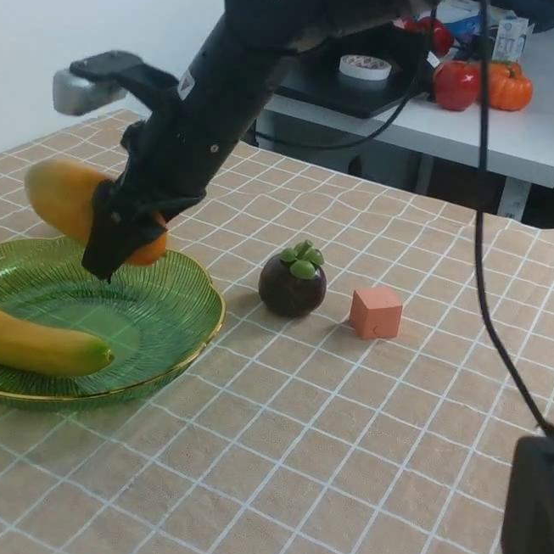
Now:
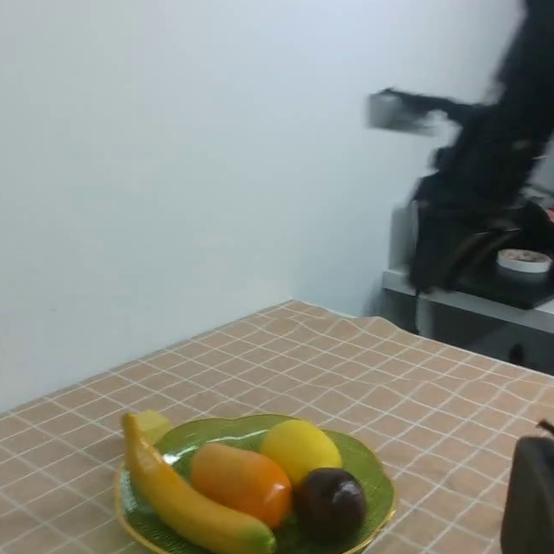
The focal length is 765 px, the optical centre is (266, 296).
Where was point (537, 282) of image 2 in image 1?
[376, 90]
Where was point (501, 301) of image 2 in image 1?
[340, 110]
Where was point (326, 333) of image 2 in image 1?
hidden
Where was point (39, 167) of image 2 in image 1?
out of view
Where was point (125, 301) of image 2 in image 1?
out of view
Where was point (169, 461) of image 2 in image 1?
out of view
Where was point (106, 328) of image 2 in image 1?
out of view
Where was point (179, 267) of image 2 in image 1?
out of view
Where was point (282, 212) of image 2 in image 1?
[103, 6]
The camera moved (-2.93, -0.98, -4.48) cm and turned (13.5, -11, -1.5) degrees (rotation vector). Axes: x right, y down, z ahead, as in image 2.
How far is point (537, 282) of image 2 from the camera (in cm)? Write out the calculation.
In image 1: (376, 90)
Lens distortion: small
With the camera's turn undone = (376, 90) rotated by (-13.5, 11, 1.5) degrees = (529, 275)
Shift in x = 529 - 537 = -8 px, too small to triangulate
Depth ≈ 124.7 cm
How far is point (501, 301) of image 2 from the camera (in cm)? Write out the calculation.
In image 1: (340, 110)
Lens distortion: small
With the camera's turn undone = (340, 110) rotated by (-13.5, 11, 1.5) degrees = (492, 295)
Shift in x = 492 - 501 = -9 px, too small to triangulate
Depth ≈ 118.5 cm
